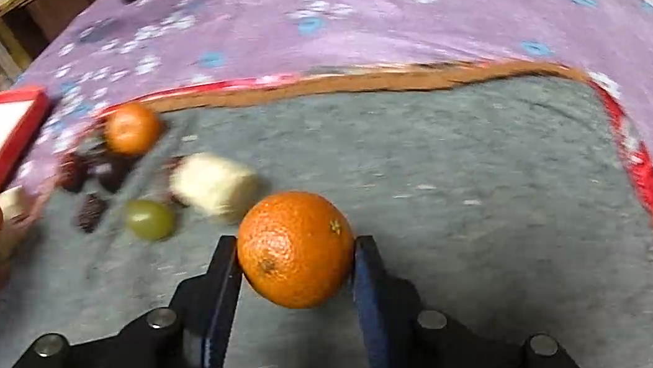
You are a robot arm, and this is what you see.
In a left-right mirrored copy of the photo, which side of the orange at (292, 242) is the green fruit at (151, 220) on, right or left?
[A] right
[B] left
A
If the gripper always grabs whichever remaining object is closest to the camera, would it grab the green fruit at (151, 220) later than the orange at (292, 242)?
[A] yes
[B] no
A
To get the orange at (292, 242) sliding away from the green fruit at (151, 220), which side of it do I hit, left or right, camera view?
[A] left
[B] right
A
